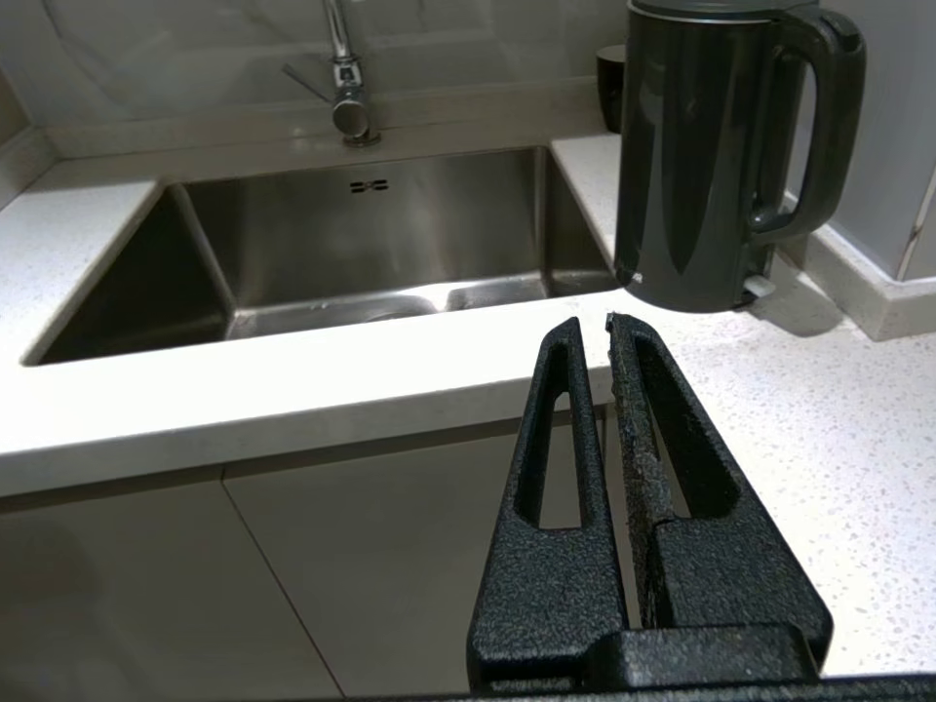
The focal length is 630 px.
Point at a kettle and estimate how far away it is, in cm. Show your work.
Location: (698, 165)
Opposite edges: (620, 149), (851, 161)
Size in pixels = sqrt((851 - 620)**2 + (161 - 149)**2) = 231 px
True size ~ 16.5 cm
Depth = focal length * true size / size in pixels = 630 * 16.5 / 231 = 45.0 cm
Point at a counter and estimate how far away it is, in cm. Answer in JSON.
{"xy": [905, 439], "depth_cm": 40.1}
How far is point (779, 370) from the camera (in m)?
0.454
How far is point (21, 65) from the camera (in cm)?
77.7
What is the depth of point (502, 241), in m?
0.929
